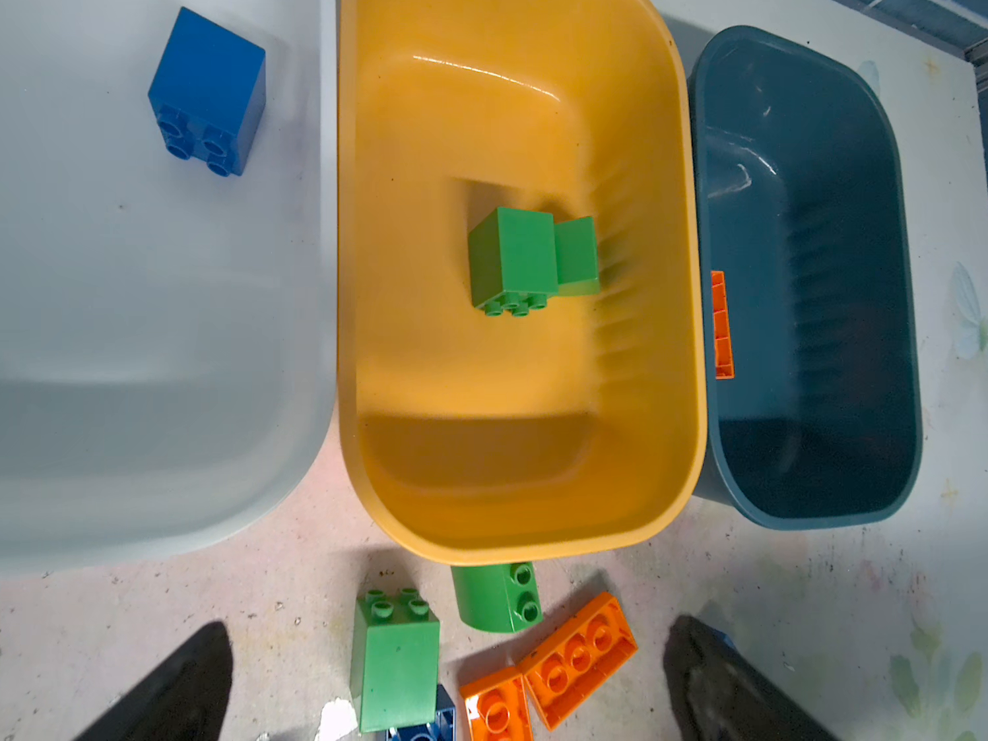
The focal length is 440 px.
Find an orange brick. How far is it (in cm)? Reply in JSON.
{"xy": [589, 648], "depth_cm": 23.4}
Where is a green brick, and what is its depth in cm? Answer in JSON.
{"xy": [513, 239], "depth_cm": 20.8}
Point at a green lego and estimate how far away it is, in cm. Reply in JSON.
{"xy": [495, 590], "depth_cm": 20.3}
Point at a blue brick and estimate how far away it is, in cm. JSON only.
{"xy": [206, 93], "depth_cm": 16.9}
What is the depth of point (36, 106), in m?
0.177
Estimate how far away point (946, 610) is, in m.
0.363
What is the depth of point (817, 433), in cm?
28.9
